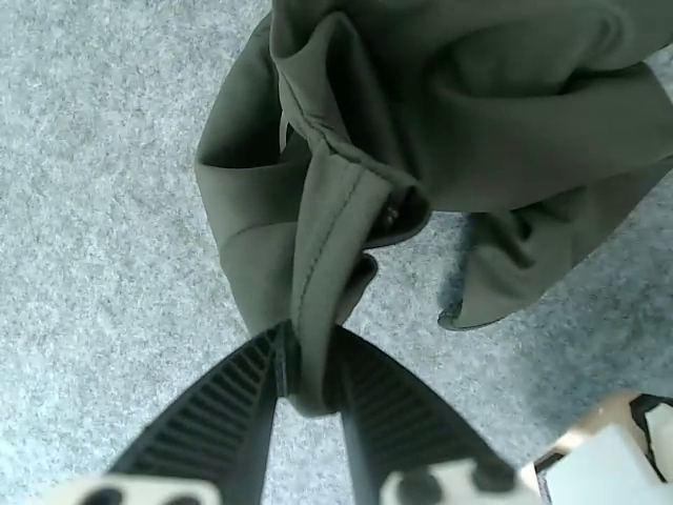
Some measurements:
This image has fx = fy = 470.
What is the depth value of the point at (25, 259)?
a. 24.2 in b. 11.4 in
b. 11.4 in

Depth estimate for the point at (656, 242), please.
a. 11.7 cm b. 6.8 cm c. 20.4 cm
c. 20.4 cm

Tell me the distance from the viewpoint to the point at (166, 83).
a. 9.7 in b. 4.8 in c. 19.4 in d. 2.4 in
a. 9.7 in

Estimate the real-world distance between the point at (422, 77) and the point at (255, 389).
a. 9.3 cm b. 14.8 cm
b. 14.8 cm

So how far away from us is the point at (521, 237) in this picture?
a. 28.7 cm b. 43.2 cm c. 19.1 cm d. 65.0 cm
c. 19.1 cm

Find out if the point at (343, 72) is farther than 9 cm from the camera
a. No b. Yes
b. Yes

